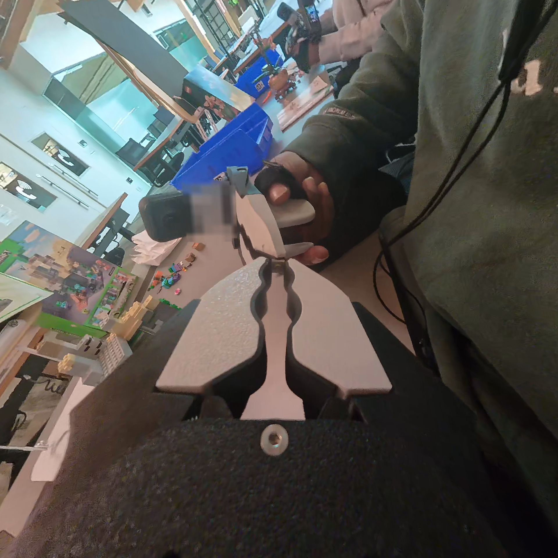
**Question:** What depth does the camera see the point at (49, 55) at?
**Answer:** 424.1 centimetres.

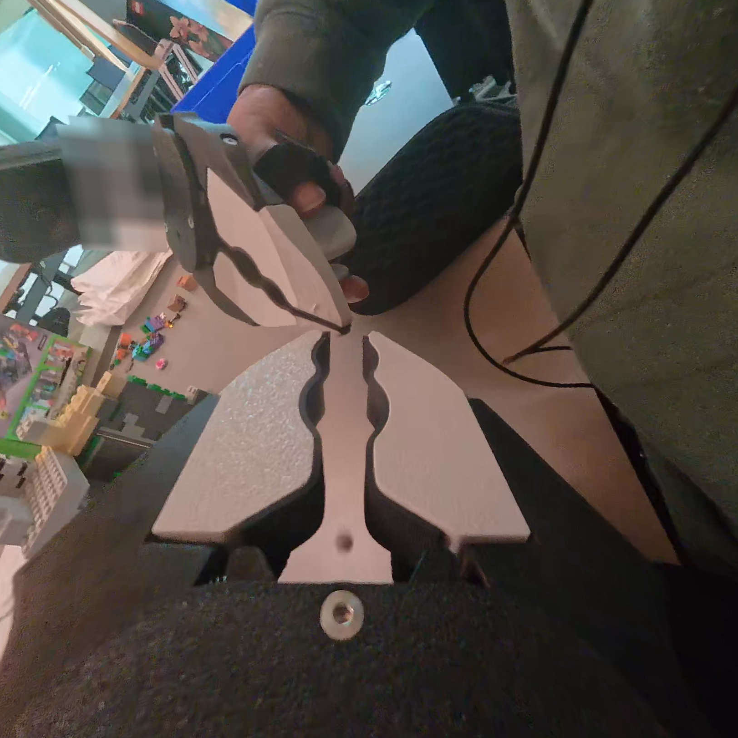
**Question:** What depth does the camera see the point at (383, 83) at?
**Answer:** 42.2 centimetres.

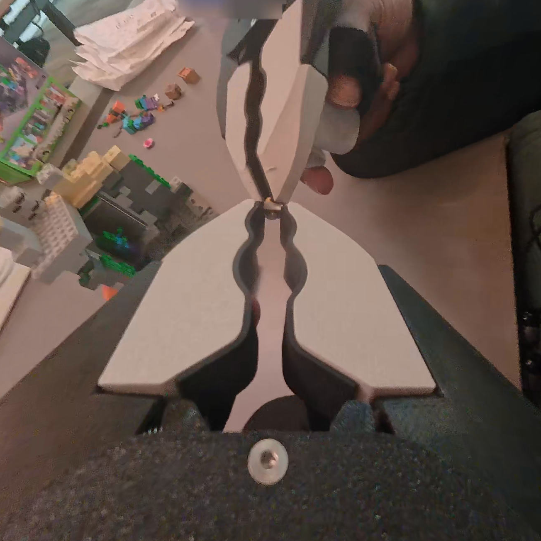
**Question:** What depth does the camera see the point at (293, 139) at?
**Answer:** 12.9 centimetres.

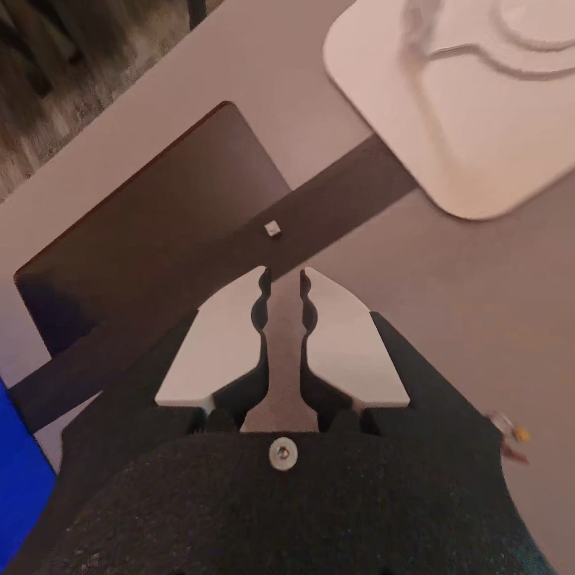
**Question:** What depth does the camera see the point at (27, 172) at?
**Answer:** 113.0 centimetres.

